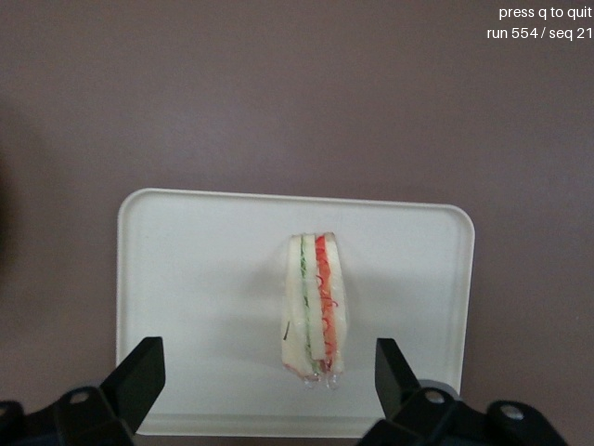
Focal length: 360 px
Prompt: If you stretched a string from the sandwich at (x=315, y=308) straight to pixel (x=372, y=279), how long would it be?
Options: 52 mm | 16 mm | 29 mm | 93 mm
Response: 93 mm

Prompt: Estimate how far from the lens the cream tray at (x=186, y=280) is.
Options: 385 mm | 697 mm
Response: 385 mm

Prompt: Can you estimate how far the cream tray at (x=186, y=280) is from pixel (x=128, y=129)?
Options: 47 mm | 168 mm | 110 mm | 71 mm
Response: 168 mm

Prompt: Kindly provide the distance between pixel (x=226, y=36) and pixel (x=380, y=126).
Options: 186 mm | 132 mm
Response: 186 mm

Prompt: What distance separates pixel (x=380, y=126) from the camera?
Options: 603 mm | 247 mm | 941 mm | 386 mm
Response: 386 mm

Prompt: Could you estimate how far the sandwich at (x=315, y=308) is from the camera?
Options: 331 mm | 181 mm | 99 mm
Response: 331 mm

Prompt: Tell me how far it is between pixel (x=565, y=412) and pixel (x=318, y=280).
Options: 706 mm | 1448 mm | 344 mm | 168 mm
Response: 344 mm

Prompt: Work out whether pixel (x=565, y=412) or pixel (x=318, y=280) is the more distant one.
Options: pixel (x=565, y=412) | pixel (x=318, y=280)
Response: pixel (x=565, y=412)

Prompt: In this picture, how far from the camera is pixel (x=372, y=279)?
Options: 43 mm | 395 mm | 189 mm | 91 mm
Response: 395 mm

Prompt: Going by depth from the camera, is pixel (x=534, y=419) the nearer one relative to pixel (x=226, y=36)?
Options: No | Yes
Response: Yes

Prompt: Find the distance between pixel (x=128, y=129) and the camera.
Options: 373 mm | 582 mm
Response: 373 mm

